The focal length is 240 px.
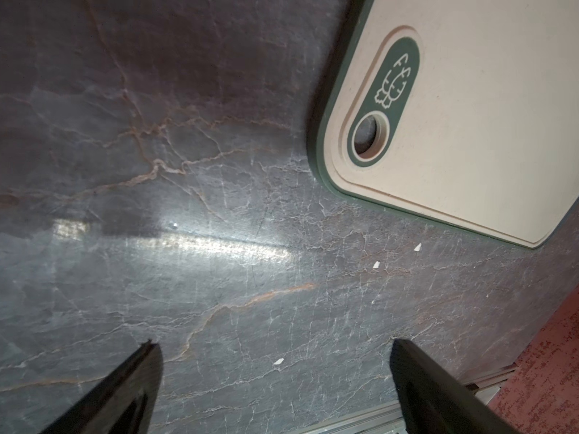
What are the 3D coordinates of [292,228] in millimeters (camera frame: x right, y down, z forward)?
(1, 7, 161)

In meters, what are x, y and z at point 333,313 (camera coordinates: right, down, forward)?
(0.038, 0.080, 0.219)

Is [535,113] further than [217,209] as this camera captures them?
Yes

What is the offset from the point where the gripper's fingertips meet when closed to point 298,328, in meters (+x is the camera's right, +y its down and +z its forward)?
(0.011, 0.038, 0.110)

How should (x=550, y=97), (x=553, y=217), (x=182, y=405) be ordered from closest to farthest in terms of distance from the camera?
1. (x=182, y=405)
2. (x=550, y=97)
3. (x=553, y=217)

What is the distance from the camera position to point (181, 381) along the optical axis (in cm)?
17.4

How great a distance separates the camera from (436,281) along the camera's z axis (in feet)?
0.911

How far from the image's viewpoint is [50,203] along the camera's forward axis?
0.099 m

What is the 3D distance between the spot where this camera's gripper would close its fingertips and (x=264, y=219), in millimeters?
72

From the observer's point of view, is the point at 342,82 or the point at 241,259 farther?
the point at 241,259

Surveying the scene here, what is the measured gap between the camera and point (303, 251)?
17.3 cm

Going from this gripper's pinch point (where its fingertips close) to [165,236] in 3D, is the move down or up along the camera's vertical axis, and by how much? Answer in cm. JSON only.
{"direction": "up", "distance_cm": 4.0}

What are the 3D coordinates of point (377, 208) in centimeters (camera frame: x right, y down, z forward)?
(6.1, -0.5, 17.2)

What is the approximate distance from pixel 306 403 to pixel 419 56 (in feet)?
1.004

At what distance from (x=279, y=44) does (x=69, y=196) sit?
0.114 m

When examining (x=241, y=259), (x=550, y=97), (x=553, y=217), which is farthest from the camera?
(x=553, y=217)

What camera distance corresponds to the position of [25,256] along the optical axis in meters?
0.102

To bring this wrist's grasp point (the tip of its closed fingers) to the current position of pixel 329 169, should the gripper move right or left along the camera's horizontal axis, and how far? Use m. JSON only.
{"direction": "right", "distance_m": 0.027}

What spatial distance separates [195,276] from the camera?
0.472 ft

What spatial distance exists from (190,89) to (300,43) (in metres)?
0.056

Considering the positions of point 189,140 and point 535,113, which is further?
point 535,113

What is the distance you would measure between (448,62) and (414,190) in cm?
7.7

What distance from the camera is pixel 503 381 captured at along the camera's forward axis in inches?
26.06

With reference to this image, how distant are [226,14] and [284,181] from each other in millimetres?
78

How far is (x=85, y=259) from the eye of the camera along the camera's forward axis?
0.114 m

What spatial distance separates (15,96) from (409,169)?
204 mm

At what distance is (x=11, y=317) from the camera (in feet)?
0.359
